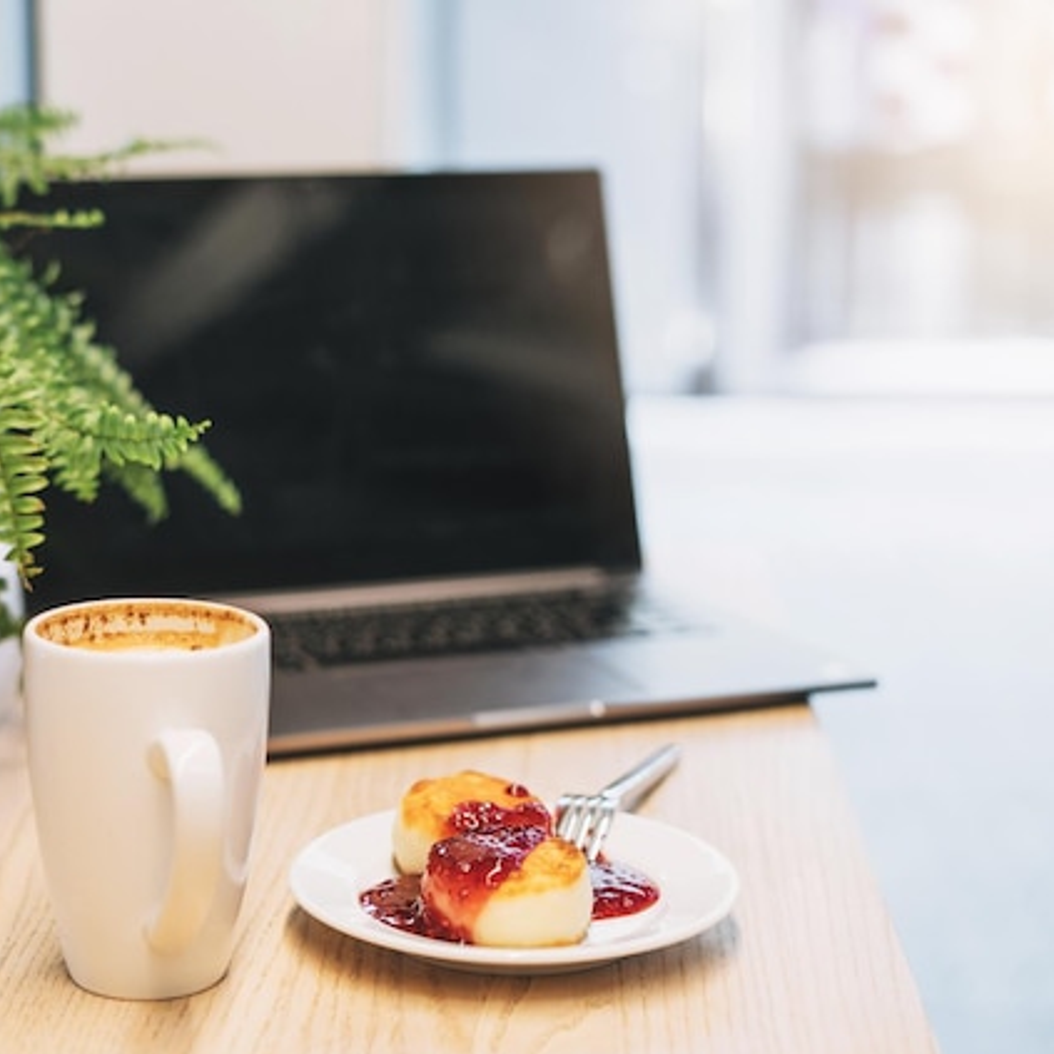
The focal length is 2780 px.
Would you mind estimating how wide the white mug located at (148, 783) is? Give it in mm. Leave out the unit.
69
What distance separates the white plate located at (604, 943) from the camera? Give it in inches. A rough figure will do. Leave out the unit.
35
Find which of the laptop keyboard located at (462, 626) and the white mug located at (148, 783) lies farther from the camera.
laptop keyboard
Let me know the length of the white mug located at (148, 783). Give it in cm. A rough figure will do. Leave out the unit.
12
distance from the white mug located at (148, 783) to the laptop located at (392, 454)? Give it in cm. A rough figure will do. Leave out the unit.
56
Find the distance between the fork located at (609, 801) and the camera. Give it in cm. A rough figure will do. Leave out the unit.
100
